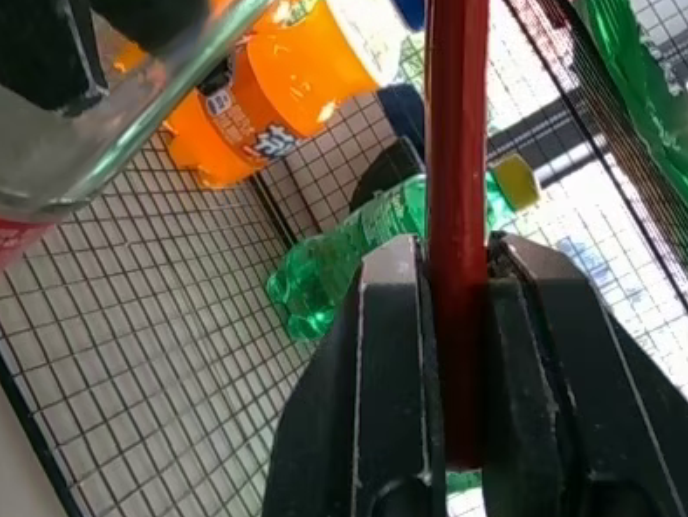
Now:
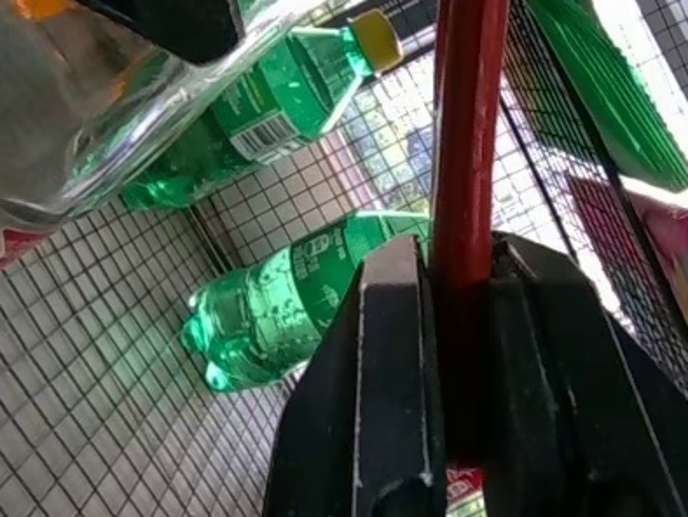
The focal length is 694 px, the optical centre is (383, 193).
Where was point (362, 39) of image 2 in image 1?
[502, 181]
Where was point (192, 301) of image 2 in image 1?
hidden
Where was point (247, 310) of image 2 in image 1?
hidden
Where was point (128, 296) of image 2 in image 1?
hidden
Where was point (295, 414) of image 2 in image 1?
on the gripper
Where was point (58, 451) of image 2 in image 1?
out of view
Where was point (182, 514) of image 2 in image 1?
out of view
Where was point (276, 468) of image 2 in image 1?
on the gripper
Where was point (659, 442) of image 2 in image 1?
on the gripper
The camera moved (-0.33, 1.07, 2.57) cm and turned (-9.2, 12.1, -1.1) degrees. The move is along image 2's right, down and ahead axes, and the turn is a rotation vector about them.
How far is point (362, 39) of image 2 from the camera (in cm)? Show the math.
Match in image 1: (502, 181)
Lens distortion: small
Corrected for the turn = (502, 181) rotated by (9.2, -12.1, 1.1) degrees = (356, 70)
Disparity in y = 70 − 39 = 31 px
Pixels from centre = 70 − 193 = -123 px
Depth = (focal length × move down − pixels from centre × move ahead) / disparity = (694 × 1.07 − (-123) × 2.57) / 31 = (742.58 − (-316.11)) / 31 = 1058.69 / 31 = 34.2 cm
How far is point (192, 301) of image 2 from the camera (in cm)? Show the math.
Match in image 1: hidden, so can't triangulate
Estimated depth ≈ 35.7 cm
